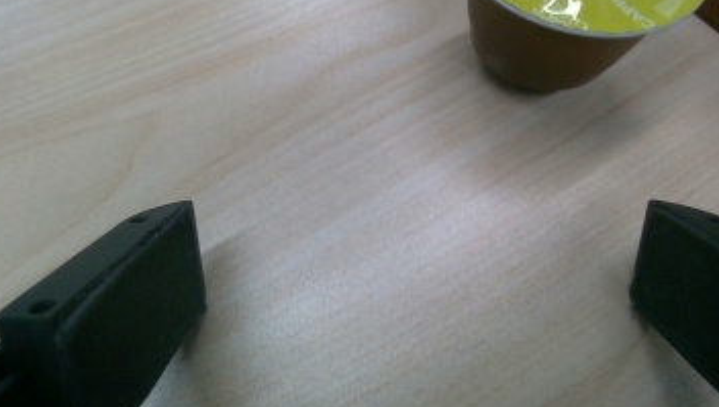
Q: Estimate the camera's range to the surface at [466, 403]. Measure in cm.
A: 9.2 cm.
Q: Say the depth of the surface at [43, 262]. Measure in cm.
A: 10.6 cm.
Q: Could you estimate how far the surface at [109, 101] is from the camera, in cm?
A: 12.5 cm.
Q: Need the farther of the surface at [572, 23] and the surface at [593, 262] from the camera.
A: The surface at [593, 262].
Q: Is the camera more than 20 cm away from the surface at [188, 183]?
A: No.
Q: From the viewpoint of this shot, is the surface at [517, 195] under 8 cm away?
A: No.
Q: How distant is the surface at [593, 262] from the surface at [109, 101], in cm?
A: 13.4 cm.
Q: Kindly provide the distance between the surface at [572, 23] and the surface at [43, 262]. Measure in cm.
A: 12.7 cm.
